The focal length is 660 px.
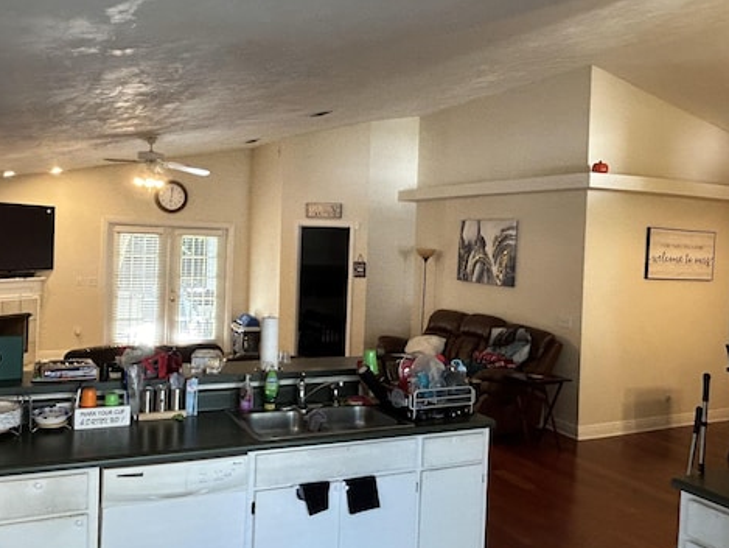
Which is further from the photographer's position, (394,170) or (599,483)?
(394,170)

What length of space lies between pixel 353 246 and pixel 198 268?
2.59 metres

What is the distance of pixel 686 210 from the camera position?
22.4ft

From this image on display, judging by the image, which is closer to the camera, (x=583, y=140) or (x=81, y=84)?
(x=81, y=84)

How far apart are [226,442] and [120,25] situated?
1711mm

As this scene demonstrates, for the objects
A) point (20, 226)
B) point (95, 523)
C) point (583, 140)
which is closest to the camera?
point (95, 523)

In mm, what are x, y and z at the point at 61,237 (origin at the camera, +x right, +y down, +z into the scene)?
(-4200, -507, 8877)

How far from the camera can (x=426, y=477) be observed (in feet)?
10.2

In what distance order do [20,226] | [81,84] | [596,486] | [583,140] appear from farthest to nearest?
[20,226], [583,140], [596,486], [81,84]

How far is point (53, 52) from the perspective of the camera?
2.62 meters

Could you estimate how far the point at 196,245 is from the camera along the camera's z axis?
9876mm

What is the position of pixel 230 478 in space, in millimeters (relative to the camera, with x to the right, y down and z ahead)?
(-546, 830, 2683)

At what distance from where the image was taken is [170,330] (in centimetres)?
967

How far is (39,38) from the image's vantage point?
2.41 meters

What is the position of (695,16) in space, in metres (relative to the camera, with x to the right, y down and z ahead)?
(2.33, -1.82, 4.68)

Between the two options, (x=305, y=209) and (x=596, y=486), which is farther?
(x=305, y=209)

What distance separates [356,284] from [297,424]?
225 inches

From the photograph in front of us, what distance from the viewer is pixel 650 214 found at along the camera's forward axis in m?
6.64

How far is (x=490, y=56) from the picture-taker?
197 inches

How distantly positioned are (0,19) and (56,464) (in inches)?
62.2

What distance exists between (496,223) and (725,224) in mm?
2326

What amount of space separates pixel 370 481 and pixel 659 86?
5229mm

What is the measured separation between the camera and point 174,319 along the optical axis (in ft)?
31.9
